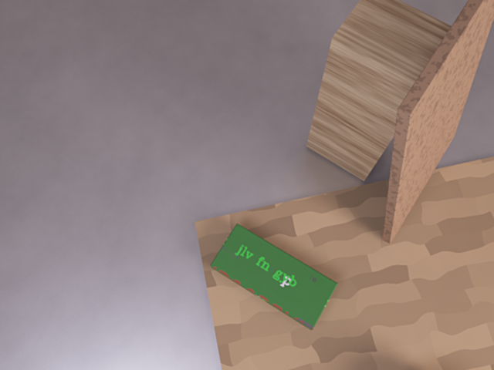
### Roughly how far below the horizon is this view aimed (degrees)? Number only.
71

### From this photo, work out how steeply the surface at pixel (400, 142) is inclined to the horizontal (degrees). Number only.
90

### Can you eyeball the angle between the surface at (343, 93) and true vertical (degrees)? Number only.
0

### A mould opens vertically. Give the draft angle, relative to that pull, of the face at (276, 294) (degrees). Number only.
90

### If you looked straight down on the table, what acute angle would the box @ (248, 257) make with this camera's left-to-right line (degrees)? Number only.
32

